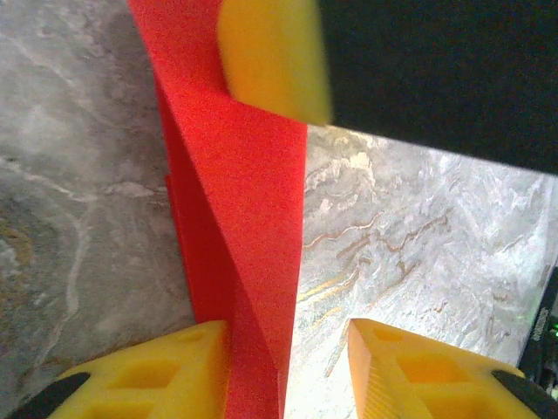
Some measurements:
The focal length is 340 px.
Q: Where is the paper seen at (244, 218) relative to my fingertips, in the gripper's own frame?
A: left: 0.011 m / up: 0.033 m / forward: 0.008 m
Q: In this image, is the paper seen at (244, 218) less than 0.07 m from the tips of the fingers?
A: yes
